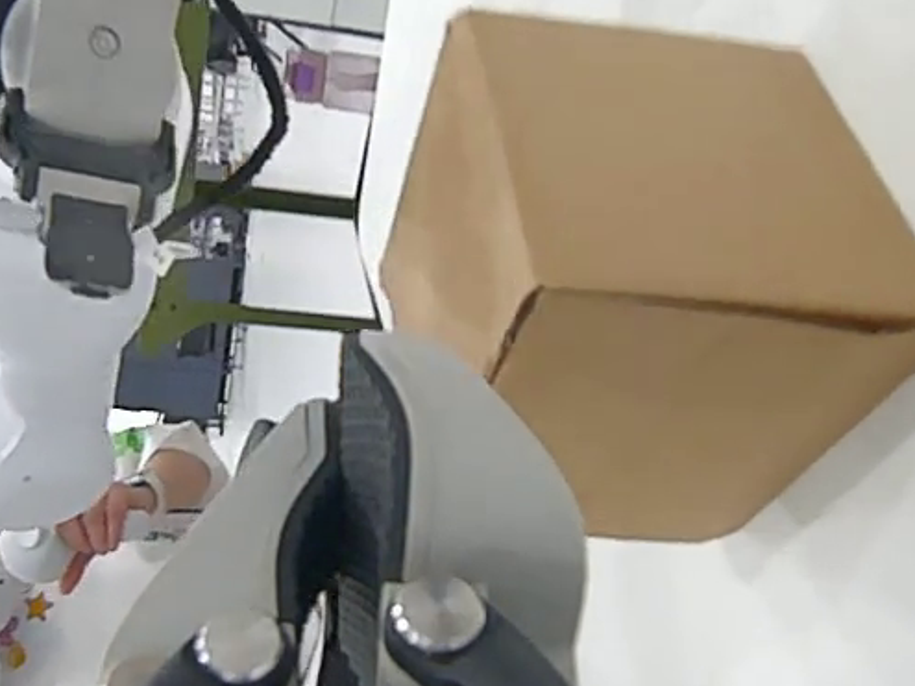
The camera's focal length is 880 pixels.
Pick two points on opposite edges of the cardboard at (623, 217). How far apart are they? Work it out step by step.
True span ≈ 11.6 cm
Edge pixels: (453, 23), (827, 450)
Span in pixels = √((827 - 453)² + (450 - 23)²) = 568 px
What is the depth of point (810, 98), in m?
0.18
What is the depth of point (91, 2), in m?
0.23
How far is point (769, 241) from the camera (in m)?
0.15
